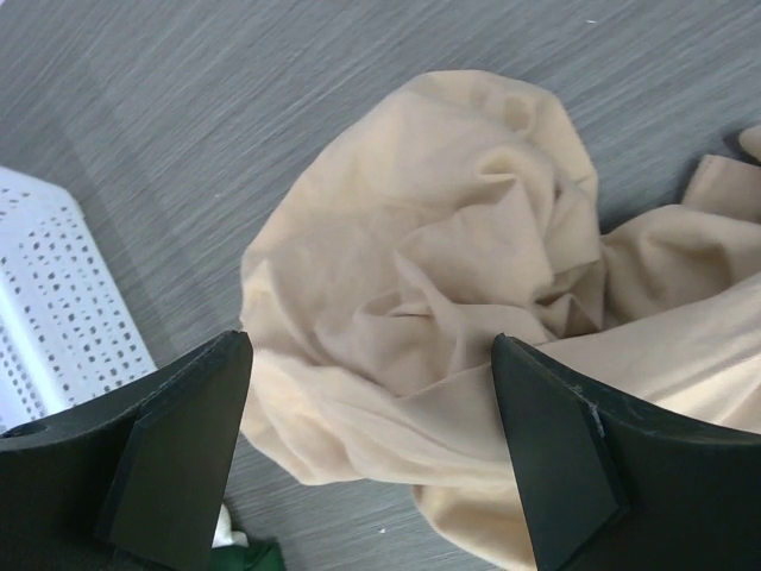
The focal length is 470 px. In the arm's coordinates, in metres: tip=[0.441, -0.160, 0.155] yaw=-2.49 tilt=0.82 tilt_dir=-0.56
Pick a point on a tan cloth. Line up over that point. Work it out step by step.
Tan cloth: at (436, 232)
Going straight down, the gripper lands at: (406, 322)
Error right in the picture ≈ 0.008 m
Error up in the picture ≈ 0.035 m
Picture right, in the arm's axes = (cos(yaw), sin(yaw)) = (cos(-2.49), sin(-2.49)) = (-0.795, -0.606)
Picture up, in the arm's axes = (-sin(yaw), cos(yaw)) = (0.606, -0.795)
Move = error right · picture right + error up · picture up = 0.008 · (-0.795, -0.606) + 0.035 · (0.606, -0.795) = (0.015, -0.033) m
New position = tip + move = (0.441, -0.160) + (0.015, -0.033) = (0.456, -0.193) m
Length of the move = √(0.015² + (-0.033)²) = 0.036 m
Lined up to begin with (within 0.02 m)? 0.036 ≥ 0.02, so no
